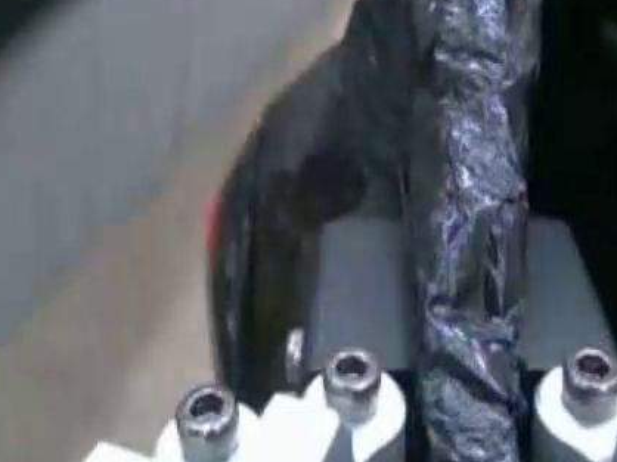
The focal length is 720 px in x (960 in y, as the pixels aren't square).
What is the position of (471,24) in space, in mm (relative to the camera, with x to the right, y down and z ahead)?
(25, -24, 108)

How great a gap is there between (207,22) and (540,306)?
0.484m

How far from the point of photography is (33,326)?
1.648ft

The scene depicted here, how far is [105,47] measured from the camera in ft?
1.453

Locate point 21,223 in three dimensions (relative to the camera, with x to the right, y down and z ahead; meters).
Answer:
(-0.168, -0.004, 0.441)

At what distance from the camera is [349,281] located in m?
0.114

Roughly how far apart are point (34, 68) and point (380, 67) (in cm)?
29.6

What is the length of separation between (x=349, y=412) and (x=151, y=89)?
0.445 metres

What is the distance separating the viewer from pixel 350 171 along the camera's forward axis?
14.5 cm

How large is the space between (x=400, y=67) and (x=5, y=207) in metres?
0.345

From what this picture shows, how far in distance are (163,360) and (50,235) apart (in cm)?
12.0

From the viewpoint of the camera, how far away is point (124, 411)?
537 millimetres

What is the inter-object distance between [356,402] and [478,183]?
0.094ft

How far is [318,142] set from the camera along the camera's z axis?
0.500 feet

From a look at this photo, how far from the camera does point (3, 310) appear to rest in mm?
465

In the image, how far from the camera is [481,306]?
0.324 feet

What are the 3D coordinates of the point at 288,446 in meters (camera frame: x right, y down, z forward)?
(-0.002, 0.018, 0.084)

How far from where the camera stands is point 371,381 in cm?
9.7
